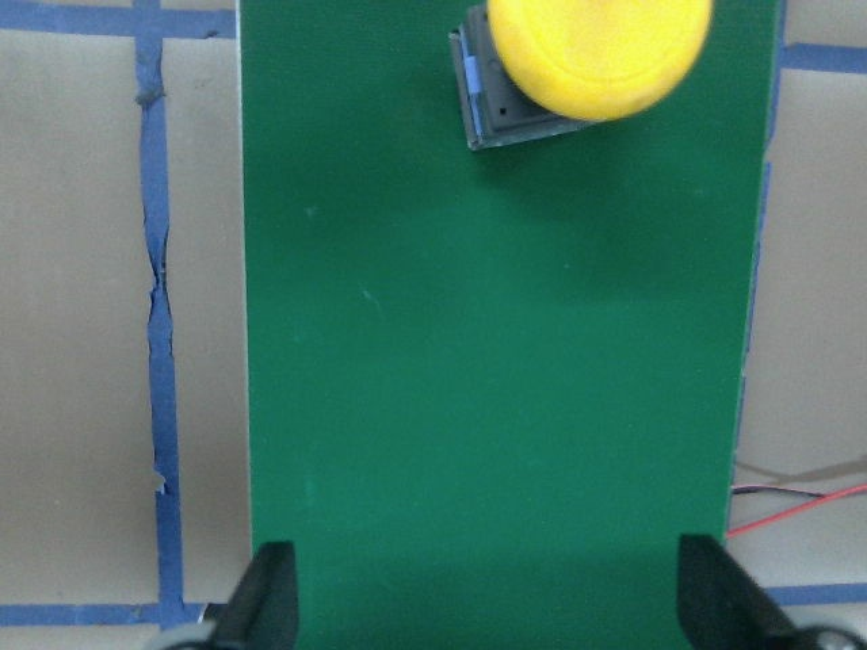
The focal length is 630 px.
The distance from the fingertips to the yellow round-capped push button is 5 in.
